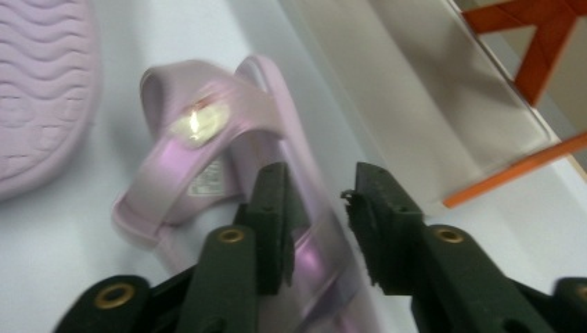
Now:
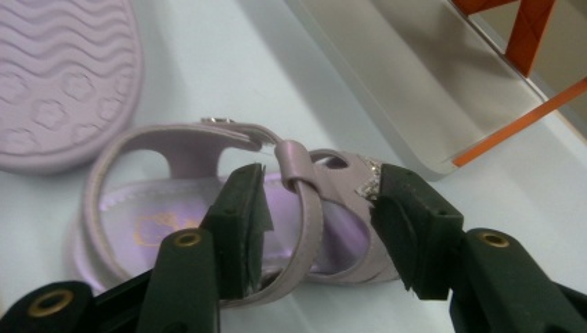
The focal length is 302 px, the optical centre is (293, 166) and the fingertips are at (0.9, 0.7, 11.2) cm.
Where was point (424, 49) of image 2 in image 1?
[426, 68]
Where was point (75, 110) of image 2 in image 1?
[3, 138]
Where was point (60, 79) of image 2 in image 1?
out of view
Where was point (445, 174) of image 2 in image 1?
[432, 216]
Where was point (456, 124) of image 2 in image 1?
[451, 156]
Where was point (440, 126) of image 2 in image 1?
[434, 159]
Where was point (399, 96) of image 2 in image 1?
[392, 121]
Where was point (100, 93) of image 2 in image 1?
[37, 119]
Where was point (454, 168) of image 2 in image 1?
[444, 210]
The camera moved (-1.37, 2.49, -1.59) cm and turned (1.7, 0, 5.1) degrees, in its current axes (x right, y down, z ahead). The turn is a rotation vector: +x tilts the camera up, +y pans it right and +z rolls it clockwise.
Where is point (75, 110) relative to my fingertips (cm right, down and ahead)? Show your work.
Same point in image 1: (3, 138)
Lens distortion: small
Corrected for the turn = (3, 138) rotated by (-1.7, 0, -5.1) degrees = (2, 173)
Disparity in x = 2 - 75 = -73 px
Pixels from centre = 2 - 293 = -291 px
Depth = (focal length * move right - pixels from centre * move ahead) / disparity = (302 * (-1.37) - (-291) * (-1.59)) / (-73) = (-413.74 - 462.69) / (-73) = -876.43 / (-73) = 12.0 cm
Right of the camera = (x - centre x) * depth / focal length = (75 - 293) * 12.0 / 302 = -8.7 cm
Down from the camera = (y - centre y) * depth / focal length = (110 - 166) * 12.0 / 302 = -2.2 cm
Offset = (right, down, depth) - fingertips = (-8.7, -2.2, 12.0) - (0.9, 0.7, 11.2) = (-9.6, -2.9, 0.8) cm
Would closing now pinch that exact spot? no
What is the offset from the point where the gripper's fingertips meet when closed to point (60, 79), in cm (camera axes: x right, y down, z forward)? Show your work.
Same point in image 1: out of view, so can't triangulate
Estimated depth ~ 12.0 cm
Right of the camera = (x - centre x) * depth / focal length = (60 - 293) * 12.0 / 302 = -9.3 cm
Down from the camera = (y - centre y) * depth / focal length = (79 - 166) * 12.0 / 302 = -3.5 cm
Offset = (right, down, depth) - fingertips = (-9.3, -3.5, 12.0) - (0.9, 0.7, 11.2) = (-10.2, -4.2, 0.8) cm
Would closing now pinch that exact spot? no
